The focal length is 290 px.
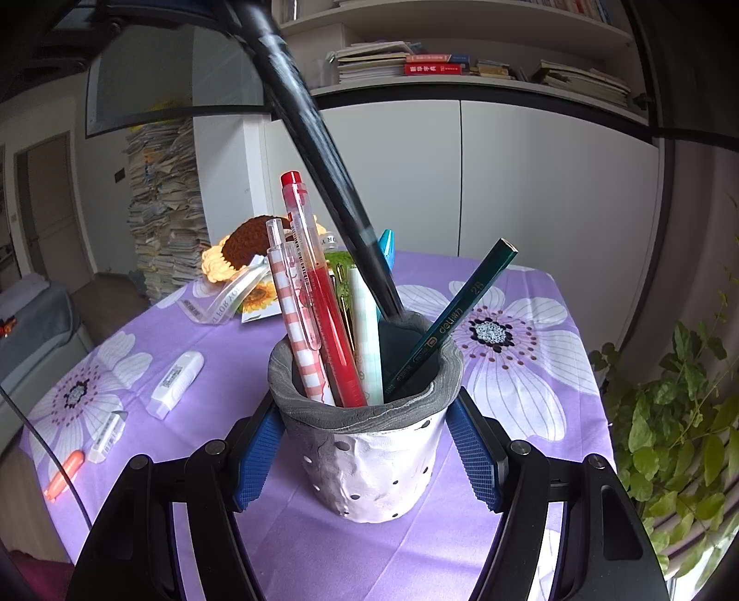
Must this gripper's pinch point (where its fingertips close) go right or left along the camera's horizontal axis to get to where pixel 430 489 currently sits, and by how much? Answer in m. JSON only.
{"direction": "right", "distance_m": 0.036}

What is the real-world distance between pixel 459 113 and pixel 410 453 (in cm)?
64.6

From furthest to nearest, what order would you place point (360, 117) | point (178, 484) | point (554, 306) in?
point (360, 117) > point (554, 306) > point (178, 484)

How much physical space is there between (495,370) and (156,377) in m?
0.324

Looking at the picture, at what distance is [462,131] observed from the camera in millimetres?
498

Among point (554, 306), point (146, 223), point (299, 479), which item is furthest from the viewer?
point (146, 223)

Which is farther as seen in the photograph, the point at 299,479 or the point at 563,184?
the point at 563,184

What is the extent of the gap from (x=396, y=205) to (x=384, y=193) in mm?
43

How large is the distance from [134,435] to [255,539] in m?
0.145

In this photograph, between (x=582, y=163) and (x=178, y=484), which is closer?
(x=178, y=484)

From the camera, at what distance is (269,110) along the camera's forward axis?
1.983 ft

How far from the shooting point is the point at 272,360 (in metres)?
0.102

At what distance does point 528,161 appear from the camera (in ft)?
1.567

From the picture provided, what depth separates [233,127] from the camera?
589mm

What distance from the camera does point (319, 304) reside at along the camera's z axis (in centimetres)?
10.1

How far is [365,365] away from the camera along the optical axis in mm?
110

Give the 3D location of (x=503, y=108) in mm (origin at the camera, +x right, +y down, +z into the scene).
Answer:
(291, -442, 436)

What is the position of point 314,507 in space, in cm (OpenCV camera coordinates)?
(-3.0, 11.0, 13.5)

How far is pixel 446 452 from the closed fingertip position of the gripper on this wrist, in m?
0.079

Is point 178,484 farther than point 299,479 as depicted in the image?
No

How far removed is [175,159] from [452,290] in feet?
3.730

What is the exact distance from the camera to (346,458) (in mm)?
85

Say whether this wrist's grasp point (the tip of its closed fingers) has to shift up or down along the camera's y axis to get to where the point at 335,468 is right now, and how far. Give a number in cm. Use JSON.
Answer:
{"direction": "down", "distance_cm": 1.8}

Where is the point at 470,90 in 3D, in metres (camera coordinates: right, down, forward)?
(0.229, -0.497, 0.450)

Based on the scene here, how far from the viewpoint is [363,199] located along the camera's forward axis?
2.167 feet

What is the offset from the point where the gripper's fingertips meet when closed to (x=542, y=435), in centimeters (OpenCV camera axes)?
(12.3, 4.8, 3.3)

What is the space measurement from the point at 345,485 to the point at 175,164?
1237 mm
